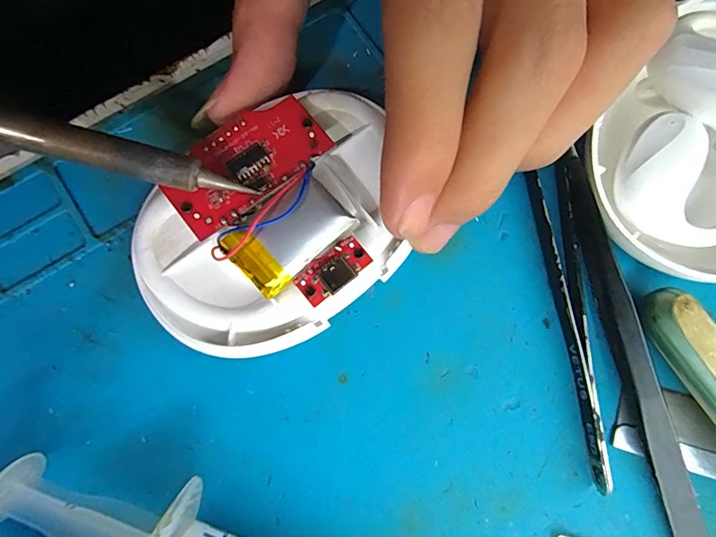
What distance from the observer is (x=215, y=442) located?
110mm

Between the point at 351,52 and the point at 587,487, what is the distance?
14.5 centimetres

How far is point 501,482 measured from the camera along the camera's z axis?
0.105 meters

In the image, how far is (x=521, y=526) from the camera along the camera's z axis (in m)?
0.103

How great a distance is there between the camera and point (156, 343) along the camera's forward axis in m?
0.116

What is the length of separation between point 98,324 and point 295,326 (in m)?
0.056

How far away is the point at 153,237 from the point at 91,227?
0.084ft

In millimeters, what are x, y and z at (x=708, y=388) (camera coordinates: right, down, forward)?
(88, 30, 97)

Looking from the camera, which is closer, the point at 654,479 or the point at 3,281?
the point at 654,479

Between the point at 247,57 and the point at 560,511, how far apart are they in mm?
144

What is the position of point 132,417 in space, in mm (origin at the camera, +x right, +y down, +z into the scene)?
(-59, 39, 112)

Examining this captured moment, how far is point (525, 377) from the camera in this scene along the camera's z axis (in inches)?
4.36

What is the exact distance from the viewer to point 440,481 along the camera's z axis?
106 millimetres

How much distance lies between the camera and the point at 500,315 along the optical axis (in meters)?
0.115

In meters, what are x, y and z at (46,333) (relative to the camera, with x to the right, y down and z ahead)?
(-0.084, 0.018, 0.117)

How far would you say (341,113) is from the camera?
0.119 metres

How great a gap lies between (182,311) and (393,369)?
0.058 m

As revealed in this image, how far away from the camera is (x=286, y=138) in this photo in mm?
112

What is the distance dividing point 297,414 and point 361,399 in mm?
17
